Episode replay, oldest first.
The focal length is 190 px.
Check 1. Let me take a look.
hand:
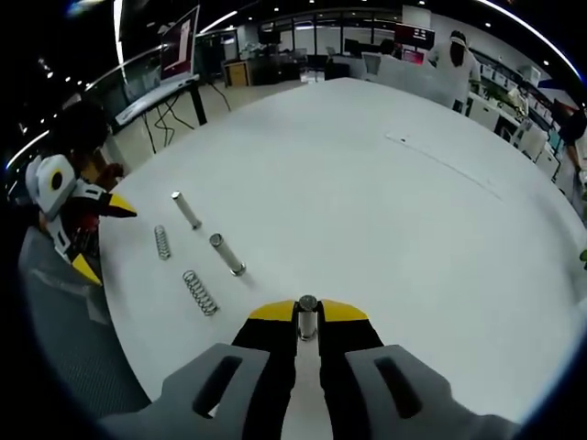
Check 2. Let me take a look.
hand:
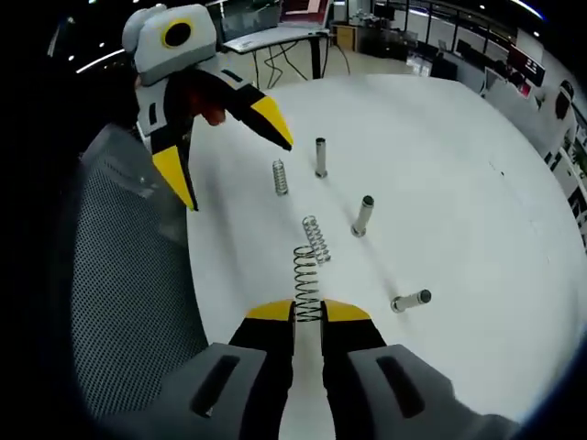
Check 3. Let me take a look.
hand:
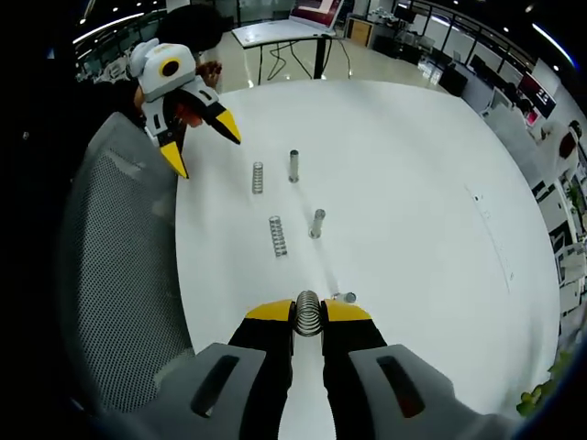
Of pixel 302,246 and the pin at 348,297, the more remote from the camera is pixel 302,246.
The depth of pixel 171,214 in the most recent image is 286 mm.
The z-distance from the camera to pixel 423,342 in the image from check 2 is 140 mm.
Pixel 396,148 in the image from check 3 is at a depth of 352 mm.
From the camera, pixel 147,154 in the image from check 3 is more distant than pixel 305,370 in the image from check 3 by 68 mm.
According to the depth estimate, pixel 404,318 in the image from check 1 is 145 mm from the camera.
